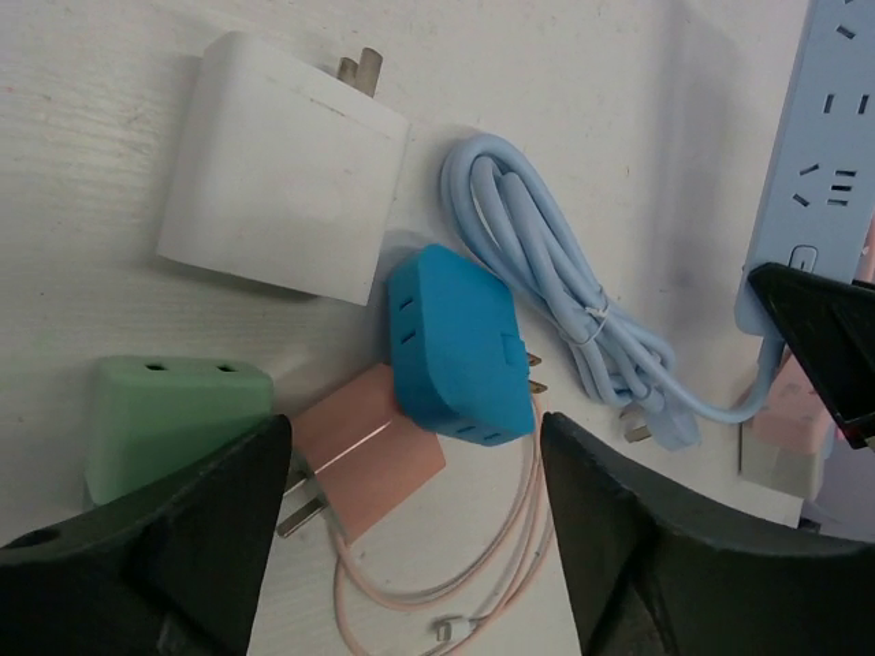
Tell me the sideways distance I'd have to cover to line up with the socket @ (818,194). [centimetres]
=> 18.1 cm to the right
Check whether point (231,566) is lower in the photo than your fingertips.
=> yes
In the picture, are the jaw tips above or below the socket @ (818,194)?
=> below
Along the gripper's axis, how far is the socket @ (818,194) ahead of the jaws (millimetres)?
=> 128 mm
